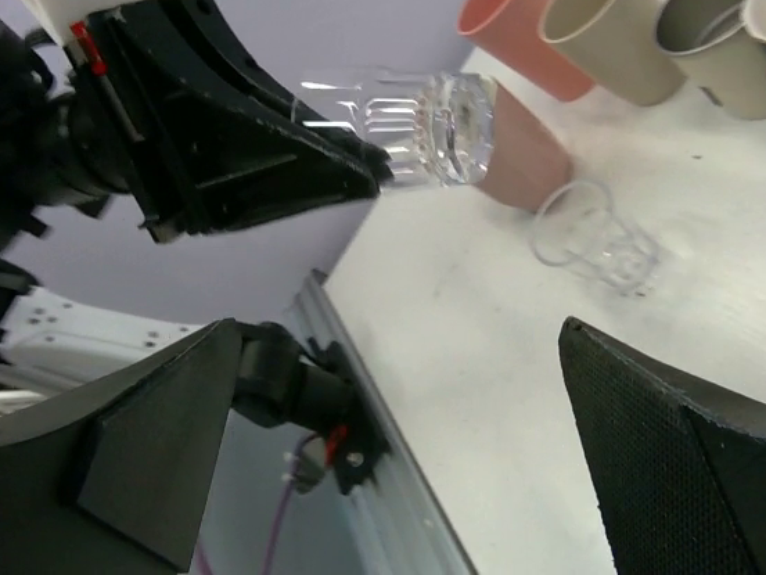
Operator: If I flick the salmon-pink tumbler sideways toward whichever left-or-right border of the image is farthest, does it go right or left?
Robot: Left
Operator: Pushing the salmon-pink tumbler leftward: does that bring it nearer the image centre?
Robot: Yes
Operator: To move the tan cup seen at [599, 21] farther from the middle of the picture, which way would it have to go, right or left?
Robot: Right
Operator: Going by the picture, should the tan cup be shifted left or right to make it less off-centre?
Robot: Left
